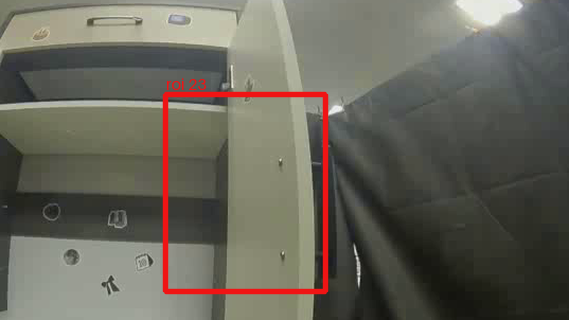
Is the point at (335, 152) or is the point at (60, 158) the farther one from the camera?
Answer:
point at (335, 152)
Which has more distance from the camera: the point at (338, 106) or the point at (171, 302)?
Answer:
point at (338, 106)
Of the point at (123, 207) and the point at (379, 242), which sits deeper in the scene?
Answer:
point at (379, 242)
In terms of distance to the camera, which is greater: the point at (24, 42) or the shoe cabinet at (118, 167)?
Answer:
shoe cabinet at (118, 167)
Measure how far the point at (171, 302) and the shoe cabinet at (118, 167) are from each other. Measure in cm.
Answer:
40.2
